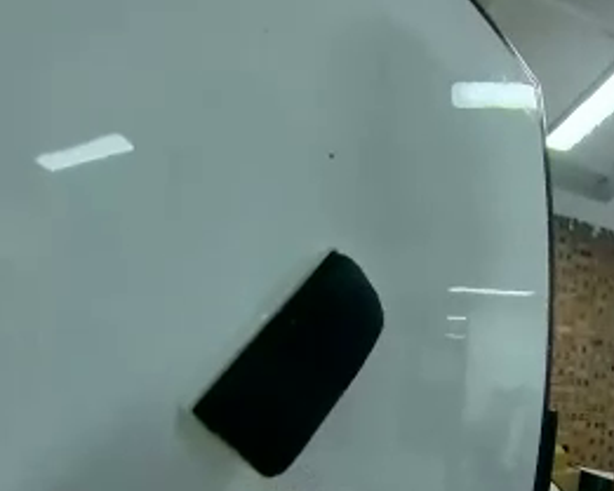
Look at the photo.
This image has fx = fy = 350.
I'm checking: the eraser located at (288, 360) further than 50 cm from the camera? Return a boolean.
False
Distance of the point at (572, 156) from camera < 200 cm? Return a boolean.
False
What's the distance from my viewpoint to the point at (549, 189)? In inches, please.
20.4 in.
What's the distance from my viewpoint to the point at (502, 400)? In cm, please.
31.9 cm.
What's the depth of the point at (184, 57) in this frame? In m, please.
0.191 m.
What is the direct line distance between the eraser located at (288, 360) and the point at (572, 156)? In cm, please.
362.4 cm.
